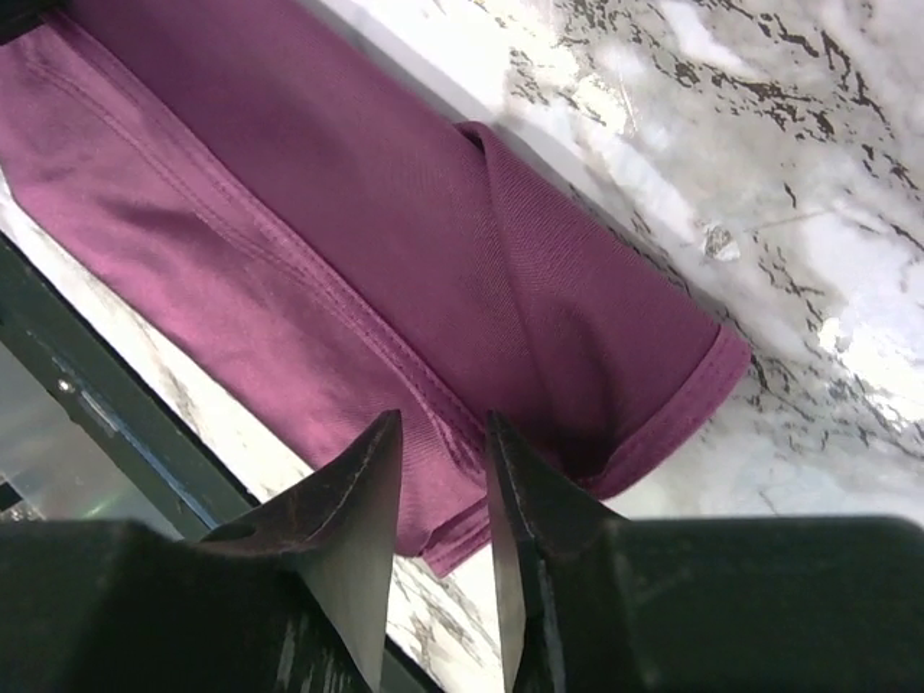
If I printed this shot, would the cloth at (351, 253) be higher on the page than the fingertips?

Yes.

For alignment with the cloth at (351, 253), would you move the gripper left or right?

Left.

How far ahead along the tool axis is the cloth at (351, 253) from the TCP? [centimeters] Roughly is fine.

4 cm.

